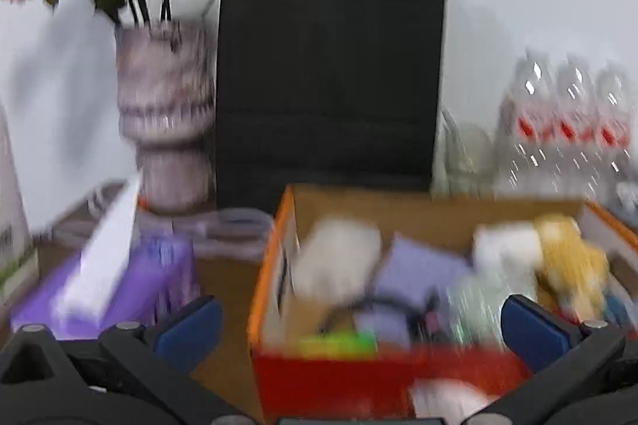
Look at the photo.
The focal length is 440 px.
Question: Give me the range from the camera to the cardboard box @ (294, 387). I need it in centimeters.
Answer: 23.7cm

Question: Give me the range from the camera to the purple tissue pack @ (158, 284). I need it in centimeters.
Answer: 27.6cm

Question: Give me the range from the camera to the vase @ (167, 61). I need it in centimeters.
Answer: 45.7cm

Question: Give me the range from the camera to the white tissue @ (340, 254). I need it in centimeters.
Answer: 39.0cm

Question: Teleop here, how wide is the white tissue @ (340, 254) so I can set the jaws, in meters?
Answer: 0.068m

